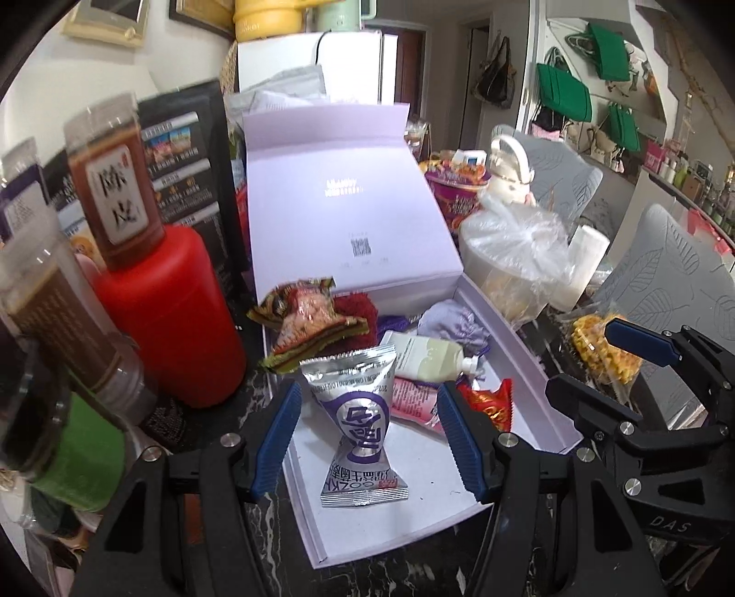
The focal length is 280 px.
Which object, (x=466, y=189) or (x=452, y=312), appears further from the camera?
(x=466, y=189)

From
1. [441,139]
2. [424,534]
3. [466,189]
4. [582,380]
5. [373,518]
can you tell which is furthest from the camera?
[441,139]

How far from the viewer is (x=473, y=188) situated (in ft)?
1.33

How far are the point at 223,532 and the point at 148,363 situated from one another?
0.18m

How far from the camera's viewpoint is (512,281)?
27.6cm

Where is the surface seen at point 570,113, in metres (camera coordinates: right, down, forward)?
(1.293, -1.248, 1.089)

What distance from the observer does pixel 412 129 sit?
2.098 ft

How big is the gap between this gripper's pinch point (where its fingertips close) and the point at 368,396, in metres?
0.05

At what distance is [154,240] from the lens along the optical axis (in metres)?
0.15

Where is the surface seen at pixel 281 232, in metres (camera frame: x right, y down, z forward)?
(-0.088, -0.082, 0.278)

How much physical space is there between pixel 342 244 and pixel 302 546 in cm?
28.2

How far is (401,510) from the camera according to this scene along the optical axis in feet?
0.59

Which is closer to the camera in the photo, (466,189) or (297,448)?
(297,448)

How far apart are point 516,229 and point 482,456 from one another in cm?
30.7

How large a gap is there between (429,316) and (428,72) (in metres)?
3.72

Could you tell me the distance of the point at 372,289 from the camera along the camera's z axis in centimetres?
28.0

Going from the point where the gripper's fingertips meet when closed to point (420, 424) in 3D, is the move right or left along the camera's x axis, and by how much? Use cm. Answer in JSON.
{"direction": "right", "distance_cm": 4.7}

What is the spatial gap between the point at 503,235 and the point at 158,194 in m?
0.37

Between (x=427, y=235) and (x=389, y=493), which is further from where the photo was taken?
(x=427, y=235)

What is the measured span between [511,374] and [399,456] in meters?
0.14

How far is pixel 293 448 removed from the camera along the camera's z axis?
0.21 metres

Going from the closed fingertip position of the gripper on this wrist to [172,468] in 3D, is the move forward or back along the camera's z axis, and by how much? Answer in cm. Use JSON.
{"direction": "back", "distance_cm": 6.9}

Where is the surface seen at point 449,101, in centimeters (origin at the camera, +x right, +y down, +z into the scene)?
(92.9, -234.0, 241.8)

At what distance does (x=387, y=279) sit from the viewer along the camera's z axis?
0.930 feet

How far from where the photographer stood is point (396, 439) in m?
0.23

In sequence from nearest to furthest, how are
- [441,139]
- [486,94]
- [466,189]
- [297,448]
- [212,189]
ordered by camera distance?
[297,448] < [212,189] < [466,189] < [486,94] < [441,139]

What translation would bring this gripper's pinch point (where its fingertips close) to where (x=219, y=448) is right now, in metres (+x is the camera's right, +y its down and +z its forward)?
(-0.043, 0.006, -0.062)
